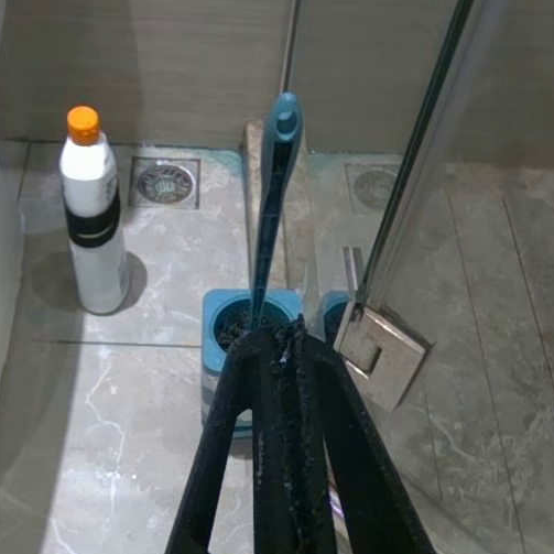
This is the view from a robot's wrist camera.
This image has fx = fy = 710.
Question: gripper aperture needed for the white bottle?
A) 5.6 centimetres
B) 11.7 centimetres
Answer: A) 5.6 centimetres

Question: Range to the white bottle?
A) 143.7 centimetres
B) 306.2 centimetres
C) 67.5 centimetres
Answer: C) 67.5 centimetres

